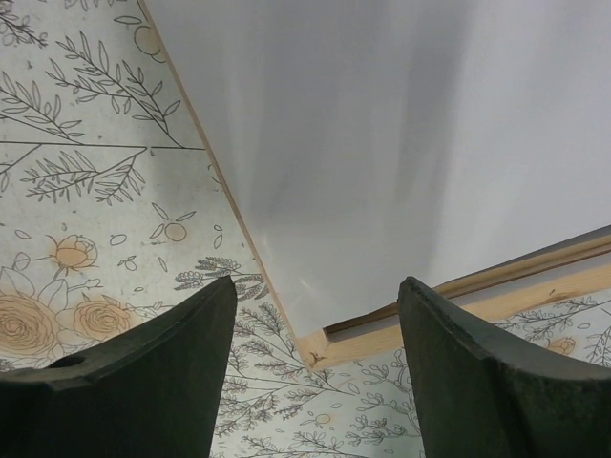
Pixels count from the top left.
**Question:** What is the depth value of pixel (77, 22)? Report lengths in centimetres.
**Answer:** 14.2 centimetres

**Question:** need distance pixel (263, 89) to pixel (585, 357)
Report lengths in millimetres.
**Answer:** 238 millimetres

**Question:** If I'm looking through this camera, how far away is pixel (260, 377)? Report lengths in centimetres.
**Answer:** 22.9 centimetres

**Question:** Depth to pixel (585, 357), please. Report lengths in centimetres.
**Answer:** 23.7 centimetres

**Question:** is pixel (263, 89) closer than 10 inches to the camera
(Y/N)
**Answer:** Y

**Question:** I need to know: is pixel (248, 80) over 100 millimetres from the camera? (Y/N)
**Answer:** Y

